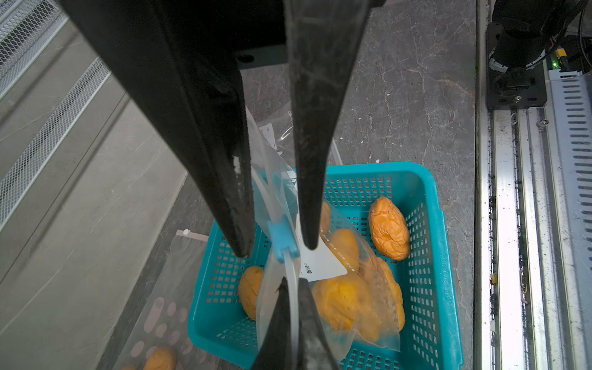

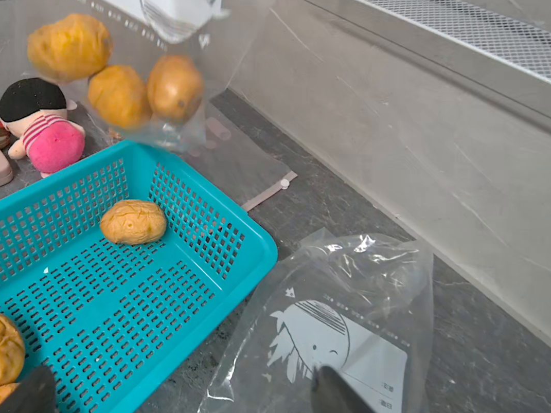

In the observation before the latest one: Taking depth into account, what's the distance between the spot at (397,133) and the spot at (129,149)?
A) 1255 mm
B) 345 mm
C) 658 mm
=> C)
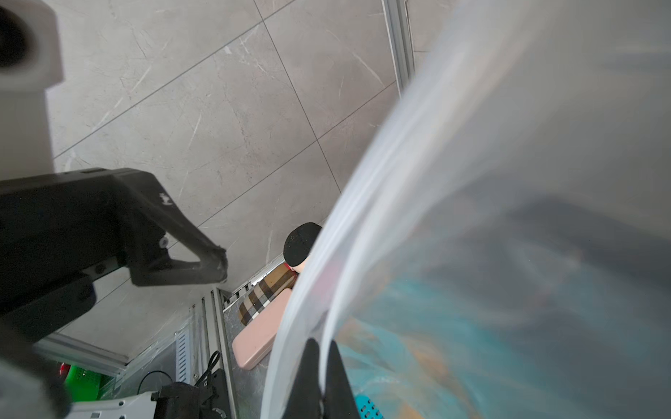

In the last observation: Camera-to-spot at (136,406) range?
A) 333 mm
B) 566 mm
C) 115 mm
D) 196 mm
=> A)
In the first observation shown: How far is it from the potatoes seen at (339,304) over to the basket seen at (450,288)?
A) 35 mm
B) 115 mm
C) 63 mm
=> B)
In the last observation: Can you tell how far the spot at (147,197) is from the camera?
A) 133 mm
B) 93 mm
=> A)
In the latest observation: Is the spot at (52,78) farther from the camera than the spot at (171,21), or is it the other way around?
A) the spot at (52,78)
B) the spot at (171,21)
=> B)
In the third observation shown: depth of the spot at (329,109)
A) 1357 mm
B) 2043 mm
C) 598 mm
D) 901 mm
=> C)
